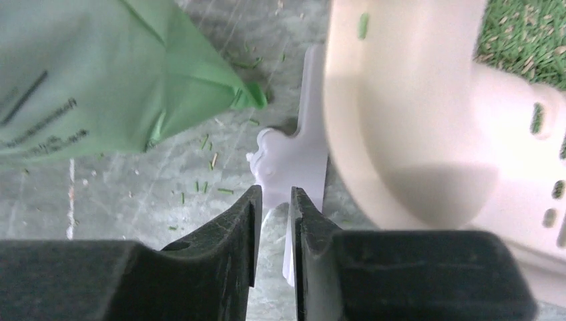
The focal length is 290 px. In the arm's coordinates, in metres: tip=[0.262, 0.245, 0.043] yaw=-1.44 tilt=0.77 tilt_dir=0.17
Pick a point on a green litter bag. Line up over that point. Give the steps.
Green litter bag: pixel (117, 77)
Spot straight below the gripper: (281, 183)
Error right in the image: about -0.050 m
Error up in the image: about 0.051 m
Image right, in the arm's axes = (cos(yaw), sin(yaw)) = (cos(-1.44), sin(-1.44)) = (0.130, -0.991)
Image up, in the arm's axes = (-sin(yaw), cos(yaw)) = (0.991, 0.130)
Move = error right * image right + error up * image up = -0.050 * (0.130, -0.991) + 0.051 * (0.991, 0.130) = (0.044, 0.056) m
New position = tip + move = (0.262, 0.245) + (0.044, 0.056) = (0.306, 0.301) m
Length of the move = sqrt(0.044^2 + 0.056^2) = 0.071 m
Lined up to begin with (within 0.02 m)? 0.071 >= 0.02, so no
